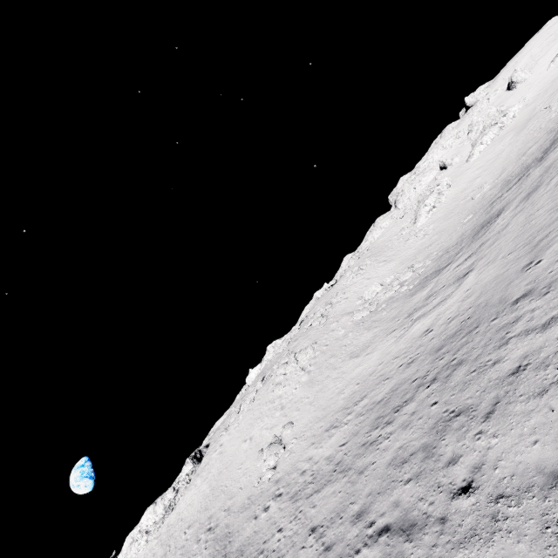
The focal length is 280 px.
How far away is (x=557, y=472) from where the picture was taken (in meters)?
5.91

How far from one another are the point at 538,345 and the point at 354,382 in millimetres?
14359

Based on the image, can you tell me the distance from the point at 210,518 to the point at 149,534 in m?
16.0

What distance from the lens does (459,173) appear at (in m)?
48.8

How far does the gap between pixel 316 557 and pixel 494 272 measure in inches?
652

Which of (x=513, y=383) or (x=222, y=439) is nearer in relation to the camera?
(x=513, y=383)

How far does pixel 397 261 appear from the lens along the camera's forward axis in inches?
1585

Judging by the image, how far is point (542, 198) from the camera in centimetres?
1872

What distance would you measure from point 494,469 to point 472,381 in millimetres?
3947

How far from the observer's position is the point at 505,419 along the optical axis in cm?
800

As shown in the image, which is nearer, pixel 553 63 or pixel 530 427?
pixel 530 427

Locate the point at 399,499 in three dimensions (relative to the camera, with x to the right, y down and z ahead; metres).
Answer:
(3.93, 7.16, 9.07)

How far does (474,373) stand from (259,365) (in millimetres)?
46895

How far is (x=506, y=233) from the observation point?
1944 centimetres

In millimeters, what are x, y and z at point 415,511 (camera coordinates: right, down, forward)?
(3997, 6806, 8172)

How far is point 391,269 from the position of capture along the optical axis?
3878cm

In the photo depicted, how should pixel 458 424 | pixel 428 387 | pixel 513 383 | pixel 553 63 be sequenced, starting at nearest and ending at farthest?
pixel 513 383 → pixel 458 424 → pixel 428 387 → pixel 553 63

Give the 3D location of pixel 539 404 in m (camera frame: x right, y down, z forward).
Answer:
(6.99, 3.36, 7.50)

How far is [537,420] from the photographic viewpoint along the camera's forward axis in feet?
23.5

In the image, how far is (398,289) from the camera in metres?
30.7

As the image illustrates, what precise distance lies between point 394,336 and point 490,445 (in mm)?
15180

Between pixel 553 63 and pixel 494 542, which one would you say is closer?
pixel 494 542

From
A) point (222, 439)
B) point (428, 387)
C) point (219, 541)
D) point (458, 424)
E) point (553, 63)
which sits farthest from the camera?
point (553, 63)
